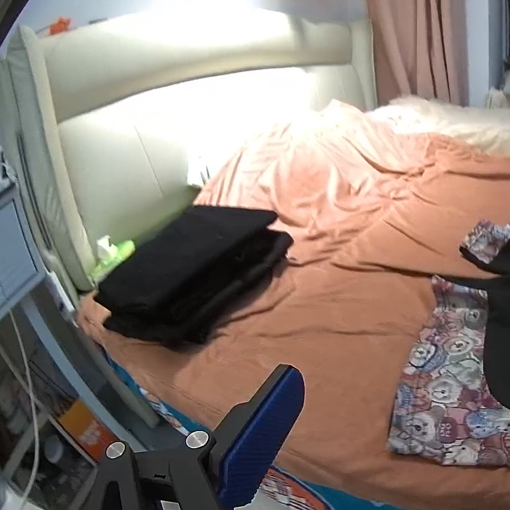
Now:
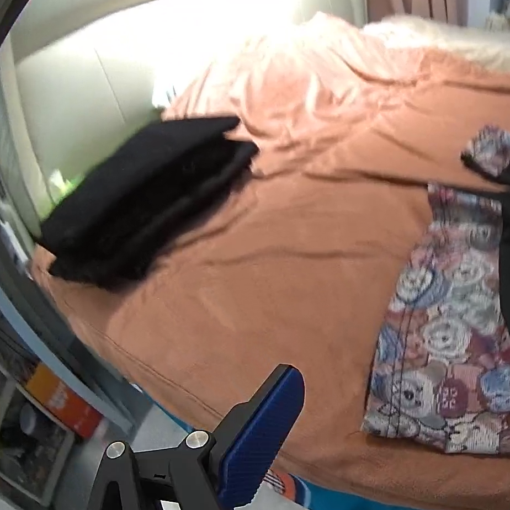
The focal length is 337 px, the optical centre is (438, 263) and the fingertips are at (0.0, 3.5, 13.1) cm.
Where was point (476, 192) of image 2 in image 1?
[468, 282]
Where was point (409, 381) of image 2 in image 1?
[418, 419]
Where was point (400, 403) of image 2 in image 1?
[412, 432]
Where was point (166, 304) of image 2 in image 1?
[230, 365]
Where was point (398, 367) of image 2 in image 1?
[410, 410]
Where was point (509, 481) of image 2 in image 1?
[484, 483]
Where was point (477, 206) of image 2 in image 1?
[469, 294]
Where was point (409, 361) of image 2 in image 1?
[418, 406]
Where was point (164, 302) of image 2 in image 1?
[228, 363]
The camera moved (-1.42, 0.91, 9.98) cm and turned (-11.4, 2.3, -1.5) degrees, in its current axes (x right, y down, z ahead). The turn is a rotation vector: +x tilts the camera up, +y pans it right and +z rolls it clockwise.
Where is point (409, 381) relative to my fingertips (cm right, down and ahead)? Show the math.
Match in image 1: (418, 419)
Lens distortion: too large to triangulate
Depth by eye ~ 18.4 cm
Right of the camera ~ -1.7 cm
Down from the camera ~ 6.7 cm
From the fingertips = (right, down, depth) - fingertips = (-1.7, 6.7, 18.4) - (0.0, 3.5, 13.1) = (-1.7, 3.2, 5.3) cm
Between the fingers? no
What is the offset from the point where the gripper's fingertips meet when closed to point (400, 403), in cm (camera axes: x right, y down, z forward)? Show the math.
Match in image 1: (412, 432)
Lens distortion: too large to triangulate
Depth by eye ~ 17.2 cm
Right of the camera ~ -2.1 cm
Down from the camera ~ 7.6 cm
From the fingertips = (right, down, depth) - fingertips = (-2.1, 7.6, 17.2) - (0.0, 3.5, 13.1) = (-2.1, 4.1, 4.1) cm
Between the fingers? no
